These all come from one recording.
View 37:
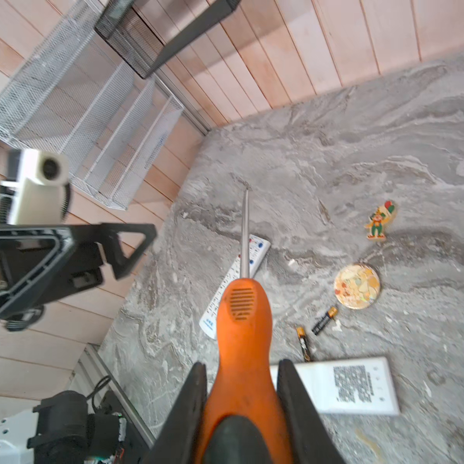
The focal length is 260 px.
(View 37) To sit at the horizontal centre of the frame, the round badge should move left.
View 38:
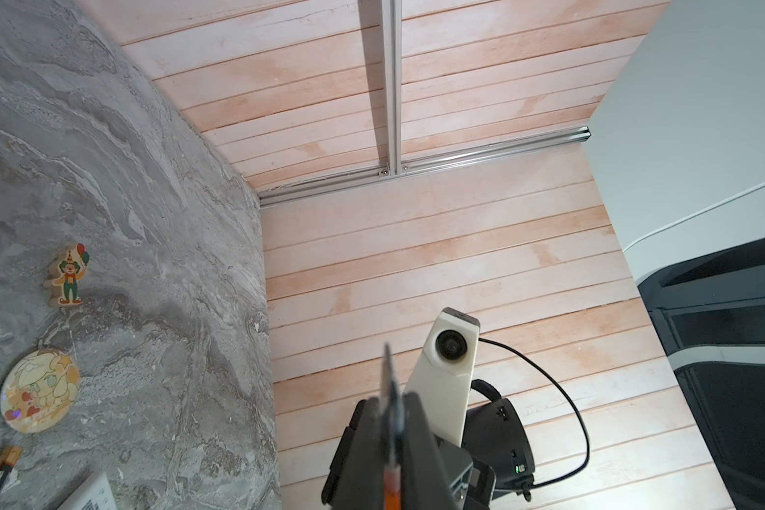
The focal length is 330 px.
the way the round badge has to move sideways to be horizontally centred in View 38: right.
